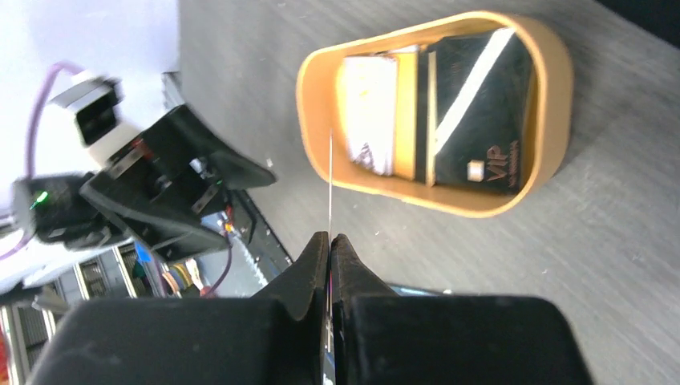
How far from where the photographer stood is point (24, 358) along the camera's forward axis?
3214 millimetres

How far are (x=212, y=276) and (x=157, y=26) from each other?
22.13 inches

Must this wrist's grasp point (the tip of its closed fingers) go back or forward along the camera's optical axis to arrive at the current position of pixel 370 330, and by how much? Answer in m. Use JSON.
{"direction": "back", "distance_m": 0.117}

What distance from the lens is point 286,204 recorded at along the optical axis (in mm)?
451

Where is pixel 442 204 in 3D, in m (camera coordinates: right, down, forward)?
(0.064, 0.005, 0.208)

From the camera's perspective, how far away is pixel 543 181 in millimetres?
176

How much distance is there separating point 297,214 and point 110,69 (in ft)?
1.634

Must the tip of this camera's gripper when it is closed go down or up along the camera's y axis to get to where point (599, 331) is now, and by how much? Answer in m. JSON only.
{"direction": "down", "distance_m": 0.059}

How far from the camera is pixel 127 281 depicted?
3.858m

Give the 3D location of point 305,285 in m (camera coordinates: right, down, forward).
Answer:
(-0.008, 0.022, 0.086)

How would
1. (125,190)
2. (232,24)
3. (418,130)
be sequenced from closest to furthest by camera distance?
(418,130), (125,190), (232,24)

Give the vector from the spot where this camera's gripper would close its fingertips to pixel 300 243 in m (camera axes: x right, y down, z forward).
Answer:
(-0.043, 0.043, 0.302)

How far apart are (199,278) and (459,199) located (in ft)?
3.015

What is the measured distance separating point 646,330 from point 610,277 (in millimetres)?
30

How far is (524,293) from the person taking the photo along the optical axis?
0.224 meters

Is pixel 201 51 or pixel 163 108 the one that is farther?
pixel 163 108

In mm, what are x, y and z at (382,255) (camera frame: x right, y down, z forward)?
(44, 55, 327)

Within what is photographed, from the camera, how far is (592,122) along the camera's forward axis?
0.555ft

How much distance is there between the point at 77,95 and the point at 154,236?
128mm

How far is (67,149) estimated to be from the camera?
0.690 meters

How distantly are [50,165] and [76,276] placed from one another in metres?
3.952

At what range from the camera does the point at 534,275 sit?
0.215m

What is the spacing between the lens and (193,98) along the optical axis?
2.027 feet

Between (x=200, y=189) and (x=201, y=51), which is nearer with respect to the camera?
(x=200, y=189)

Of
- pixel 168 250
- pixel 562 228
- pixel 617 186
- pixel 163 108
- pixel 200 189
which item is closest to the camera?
pixel 617 186

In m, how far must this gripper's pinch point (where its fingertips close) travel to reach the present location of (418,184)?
0.113

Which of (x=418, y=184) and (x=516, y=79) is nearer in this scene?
(x=516, y=79)
